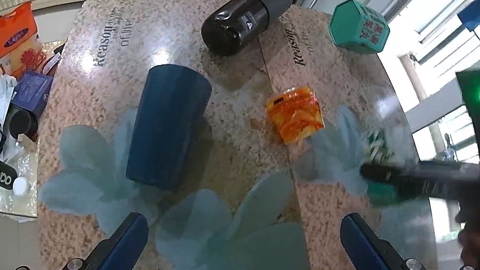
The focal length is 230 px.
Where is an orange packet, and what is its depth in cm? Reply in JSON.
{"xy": [296, 113], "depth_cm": 26.0}
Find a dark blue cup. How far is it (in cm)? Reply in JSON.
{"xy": [168, 130], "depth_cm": 20.7}
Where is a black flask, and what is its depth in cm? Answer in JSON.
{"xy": [245, 16], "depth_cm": 28.2}
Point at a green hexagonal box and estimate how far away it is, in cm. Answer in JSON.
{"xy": [360, 27], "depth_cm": 35.9}
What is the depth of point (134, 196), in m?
0.232
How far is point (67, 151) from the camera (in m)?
0.221
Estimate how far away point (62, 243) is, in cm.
18.4
